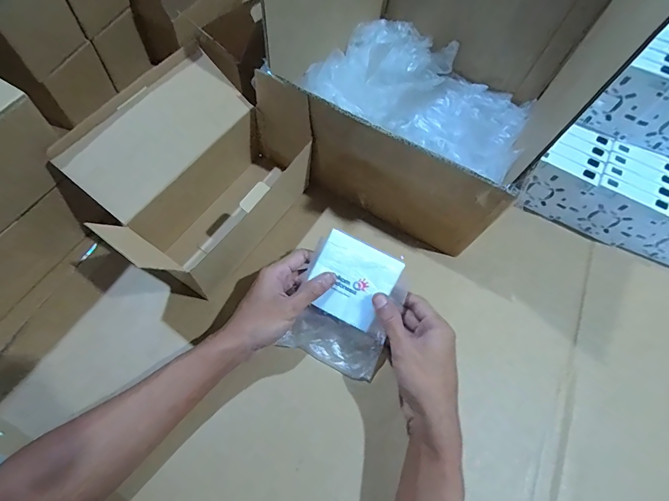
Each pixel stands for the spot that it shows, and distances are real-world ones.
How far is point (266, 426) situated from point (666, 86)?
0.579 m

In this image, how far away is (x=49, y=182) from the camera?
36.1 centimetres

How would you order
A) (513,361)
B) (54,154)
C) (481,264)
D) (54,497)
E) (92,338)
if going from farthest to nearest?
1. (481,264)
2. (513,361)
3. (92,338)
4. (54,154)
5. (54,497)

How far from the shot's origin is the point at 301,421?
15.46 inches

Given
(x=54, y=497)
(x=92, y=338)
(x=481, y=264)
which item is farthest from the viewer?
(x=481, y=264)

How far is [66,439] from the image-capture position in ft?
0.997

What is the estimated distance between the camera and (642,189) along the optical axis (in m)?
0.473

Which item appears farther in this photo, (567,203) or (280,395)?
(567,203)

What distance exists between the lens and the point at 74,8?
1.395 feet

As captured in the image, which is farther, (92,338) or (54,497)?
(92,338)

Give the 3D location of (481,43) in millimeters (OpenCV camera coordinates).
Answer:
(216, -309, 561)

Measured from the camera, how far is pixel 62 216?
0.398 m

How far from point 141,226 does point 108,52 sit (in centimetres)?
30.0

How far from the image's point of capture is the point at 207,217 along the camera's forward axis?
1.608 ft

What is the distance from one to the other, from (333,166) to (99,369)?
366 millimetres

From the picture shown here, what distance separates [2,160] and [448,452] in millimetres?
469

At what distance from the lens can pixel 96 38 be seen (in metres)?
0.474

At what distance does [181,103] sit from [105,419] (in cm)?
33.7

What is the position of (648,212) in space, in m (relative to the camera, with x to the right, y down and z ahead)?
(0.379, -0.046, 0.473)

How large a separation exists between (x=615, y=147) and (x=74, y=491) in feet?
2.291

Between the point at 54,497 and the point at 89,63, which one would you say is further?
the point at 89,63

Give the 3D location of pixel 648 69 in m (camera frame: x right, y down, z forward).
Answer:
(0.348, -0.202, 0.433)

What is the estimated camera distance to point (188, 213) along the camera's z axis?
1.479 ft
